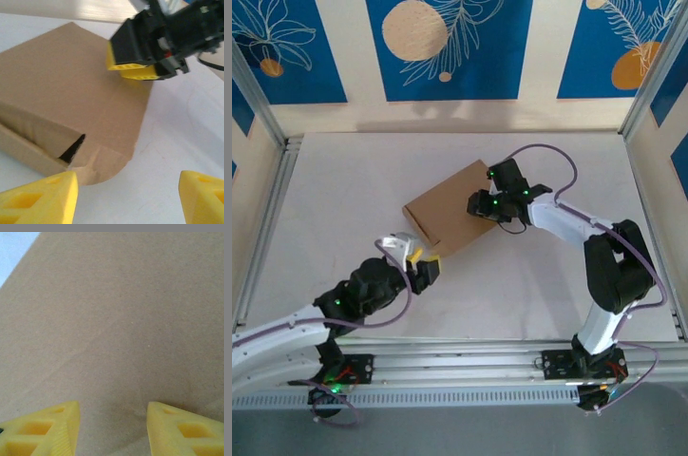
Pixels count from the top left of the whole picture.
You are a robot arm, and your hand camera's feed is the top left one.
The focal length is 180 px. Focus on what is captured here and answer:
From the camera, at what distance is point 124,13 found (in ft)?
2.251

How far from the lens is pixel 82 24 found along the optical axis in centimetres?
58.8

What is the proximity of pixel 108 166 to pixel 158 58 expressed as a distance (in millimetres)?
133

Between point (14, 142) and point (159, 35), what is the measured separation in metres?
0.203

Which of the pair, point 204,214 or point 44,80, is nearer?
point 204,214

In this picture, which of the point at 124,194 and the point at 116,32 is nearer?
the point at 116,32

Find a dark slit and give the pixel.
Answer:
(71, 149)

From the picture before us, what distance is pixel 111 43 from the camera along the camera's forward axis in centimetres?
23.3

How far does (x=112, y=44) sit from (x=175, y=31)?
0.251 ft

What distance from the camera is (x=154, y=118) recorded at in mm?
384

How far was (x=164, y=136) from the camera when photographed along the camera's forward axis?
35.4 centimetres

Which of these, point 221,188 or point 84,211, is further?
point 84,211

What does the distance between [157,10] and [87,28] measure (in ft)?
1.430

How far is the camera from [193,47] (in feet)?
0.668

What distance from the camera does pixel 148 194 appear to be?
266 millimetres

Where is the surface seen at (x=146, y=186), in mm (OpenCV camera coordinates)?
(52, 112, 274)

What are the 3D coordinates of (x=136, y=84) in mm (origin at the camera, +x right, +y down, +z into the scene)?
(38, -43, 285)

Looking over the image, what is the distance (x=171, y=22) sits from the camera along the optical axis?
0.204m
